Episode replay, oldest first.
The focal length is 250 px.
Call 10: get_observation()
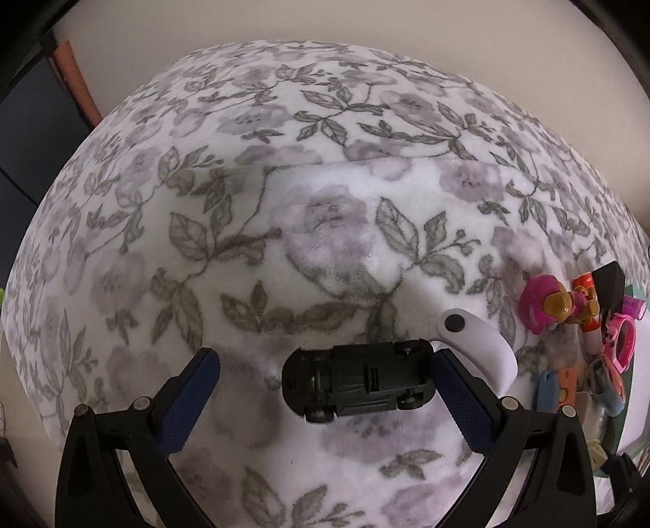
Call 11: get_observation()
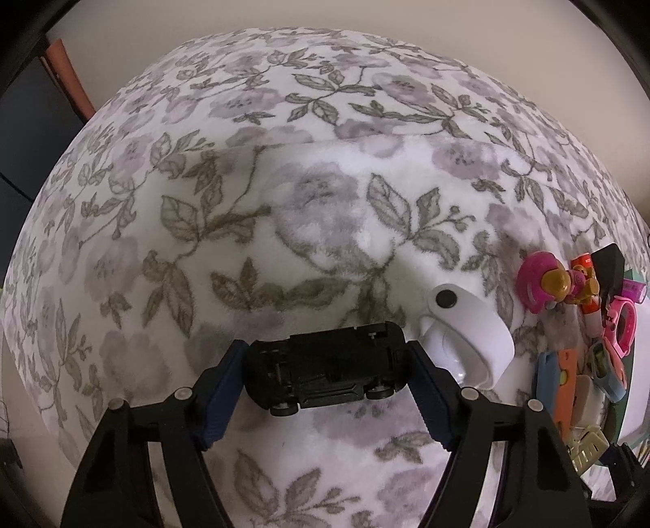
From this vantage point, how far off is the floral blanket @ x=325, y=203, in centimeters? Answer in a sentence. Along the camera's viewing axis, the floral blanket @ x=325, y=203 is 15.3 centimetres out.
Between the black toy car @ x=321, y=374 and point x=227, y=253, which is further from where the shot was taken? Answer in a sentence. Comparing the black toy car @ x=321, y=374 and point x=227, y=253, the more distant object is point x=227, y=253.
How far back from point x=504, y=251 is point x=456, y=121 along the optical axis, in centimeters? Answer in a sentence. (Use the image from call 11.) Subtracting the depth of point x=504, y=251 from that of point x=456, y=121 gives 3.9 centimetres.
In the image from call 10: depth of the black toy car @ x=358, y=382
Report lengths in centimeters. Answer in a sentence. The black toy car @ x=358, y=382 appears at a camera distance of 10.2 centimetres.
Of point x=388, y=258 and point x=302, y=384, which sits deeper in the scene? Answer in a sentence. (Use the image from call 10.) Between point x=302, y=384 and point x=388, y=258, the one that lies farther from the camera is point x=388, y=258.
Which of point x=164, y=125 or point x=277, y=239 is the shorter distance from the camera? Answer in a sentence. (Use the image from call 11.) Of point x=277, y=239 and point x=164, y=125, the one nearer the lens is point x=277, y=239.
